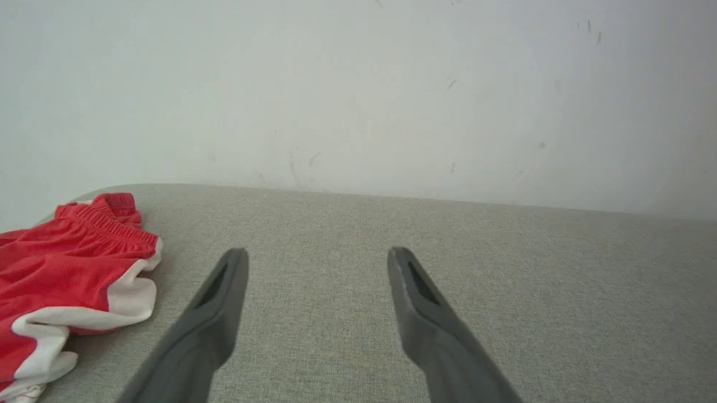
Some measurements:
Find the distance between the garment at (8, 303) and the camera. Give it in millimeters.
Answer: Roughly 230 mm.
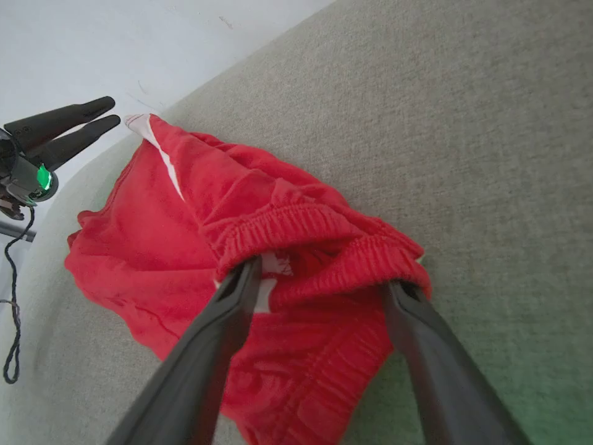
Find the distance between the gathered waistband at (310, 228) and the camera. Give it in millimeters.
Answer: Roughly 101 mm.
